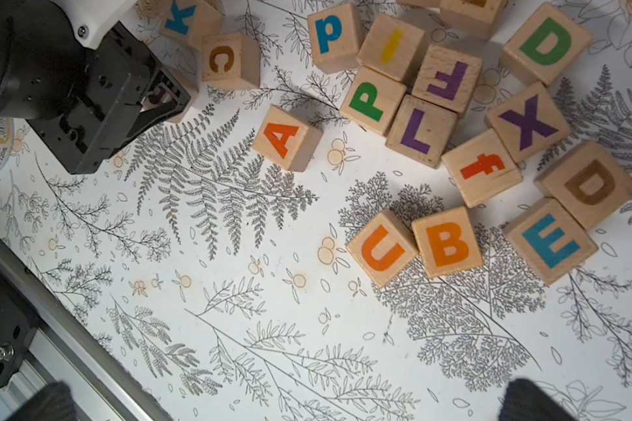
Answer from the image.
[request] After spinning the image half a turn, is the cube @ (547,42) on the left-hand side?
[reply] Yes
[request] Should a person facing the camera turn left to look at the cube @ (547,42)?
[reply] Yes
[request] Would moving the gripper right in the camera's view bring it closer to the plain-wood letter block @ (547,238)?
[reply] Yes
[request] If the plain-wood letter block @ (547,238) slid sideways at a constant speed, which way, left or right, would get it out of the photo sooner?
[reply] Right
